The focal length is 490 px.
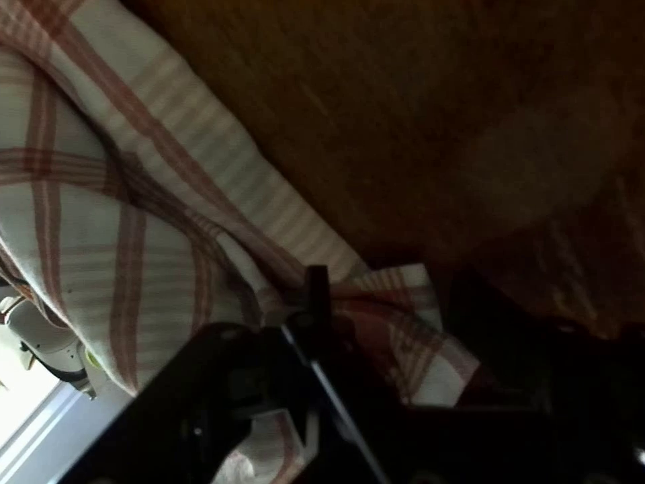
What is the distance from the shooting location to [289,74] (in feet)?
0.467

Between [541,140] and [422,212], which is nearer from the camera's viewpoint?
[541,140]

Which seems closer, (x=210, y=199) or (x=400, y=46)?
(x=400, y=46)

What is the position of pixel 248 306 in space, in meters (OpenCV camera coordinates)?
(-0.030, 0.026, 0.197)

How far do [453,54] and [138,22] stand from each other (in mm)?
100

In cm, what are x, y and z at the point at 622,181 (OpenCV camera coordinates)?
(6.6, -1.3, 11.1)

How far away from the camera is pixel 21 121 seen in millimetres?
180

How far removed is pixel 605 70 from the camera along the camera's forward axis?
0.315ft

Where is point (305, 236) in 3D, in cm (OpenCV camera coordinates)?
(-0.6, -0.2, 18.2)

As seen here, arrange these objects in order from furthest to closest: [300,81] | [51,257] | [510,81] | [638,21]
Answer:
[51,257]
[300,81]
[510,81]
[638,21]

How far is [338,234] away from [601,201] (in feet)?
0.305

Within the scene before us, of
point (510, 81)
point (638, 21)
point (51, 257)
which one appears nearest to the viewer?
point (638, 21)

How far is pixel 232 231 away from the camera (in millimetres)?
190

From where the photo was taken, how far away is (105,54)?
0.150 metres

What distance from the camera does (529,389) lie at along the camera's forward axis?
0.365 ft

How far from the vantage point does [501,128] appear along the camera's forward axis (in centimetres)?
11.8

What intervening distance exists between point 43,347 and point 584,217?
0.939m

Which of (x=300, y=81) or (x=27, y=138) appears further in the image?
(x=27, y=138)

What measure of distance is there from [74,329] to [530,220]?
0.155 metres

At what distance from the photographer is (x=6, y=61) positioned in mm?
181

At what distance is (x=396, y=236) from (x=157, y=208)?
0.315 ft

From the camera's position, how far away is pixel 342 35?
0.401ft

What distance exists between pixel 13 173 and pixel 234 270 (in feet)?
0.286
